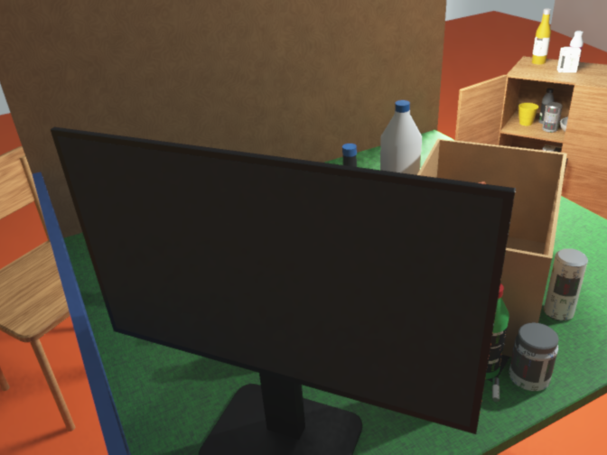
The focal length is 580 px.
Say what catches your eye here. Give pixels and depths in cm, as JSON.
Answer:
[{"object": "can", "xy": [564, 284], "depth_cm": 104.3}, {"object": "jar", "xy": [534, 357], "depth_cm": 91.4}]

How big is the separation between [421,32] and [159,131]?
2.589 feet

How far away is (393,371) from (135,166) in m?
0.403

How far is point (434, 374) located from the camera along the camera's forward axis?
2.278 feet

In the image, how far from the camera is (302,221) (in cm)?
65.0

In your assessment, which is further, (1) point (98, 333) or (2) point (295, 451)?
(1) point (98, 333)

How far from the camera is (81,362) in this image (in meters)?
2.327

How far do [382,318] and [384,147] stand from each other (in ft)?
2.108

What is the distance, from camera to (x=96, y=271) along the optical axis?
33.51 inches

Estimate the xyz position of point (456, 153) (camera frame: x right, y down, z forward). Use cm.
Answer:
(33.3, -16.0, 126.9)

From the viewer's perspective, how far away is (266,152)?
1.596 meters

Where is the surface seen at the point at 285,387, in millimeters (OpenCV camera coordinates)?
(-25, 230, 836)

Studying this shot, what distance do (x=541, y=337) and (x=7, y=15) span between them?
3.819 ft

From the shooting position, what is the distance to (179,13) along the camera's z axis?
4.320 feet

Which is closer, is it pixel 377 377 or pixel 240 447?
pixel 377 377

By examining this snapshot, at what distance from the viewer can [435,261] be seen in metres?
0.608

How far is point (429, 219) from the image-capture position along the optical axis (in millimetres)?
585
